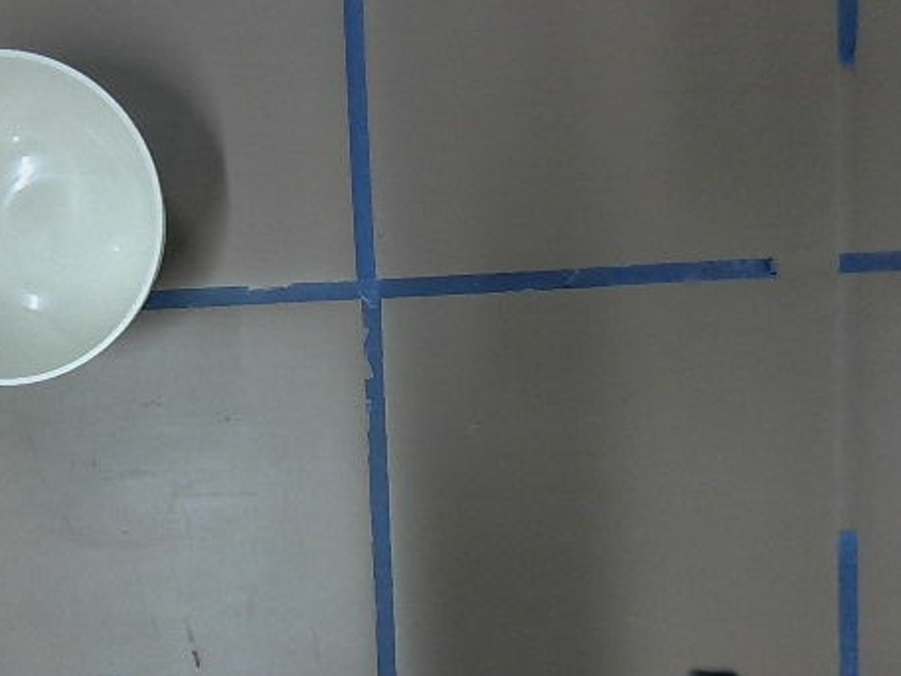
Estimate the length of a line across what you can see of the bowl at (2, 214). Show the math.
Actual span ≈ 15.4 cm
Edges: (0, 50), (0, 386)
Apparent span = 386 - 50 = 336 px
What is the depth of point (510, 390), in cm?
47.3
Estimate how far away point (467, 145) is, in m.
0.46
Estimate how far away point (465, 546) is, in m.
0.48
